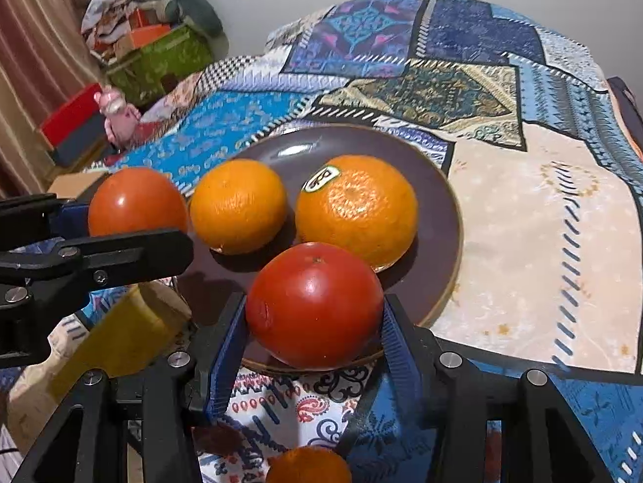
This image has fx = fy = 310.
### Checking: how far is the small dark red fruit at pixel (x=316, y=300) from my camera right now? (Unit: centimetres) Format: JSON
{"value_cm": 9.2}

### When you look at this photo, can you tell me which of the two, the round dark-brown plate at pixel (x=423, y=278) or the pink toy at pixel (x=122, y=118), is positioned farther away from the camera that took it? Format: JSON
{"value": "pink toy"}

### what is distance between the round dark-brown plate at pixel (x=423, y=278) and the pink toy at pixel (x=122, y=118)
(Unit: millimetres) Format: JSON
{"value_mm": 1015}

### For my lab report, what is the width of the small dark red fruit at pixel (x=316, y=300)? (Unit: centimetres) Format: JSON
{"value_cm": 4.4}

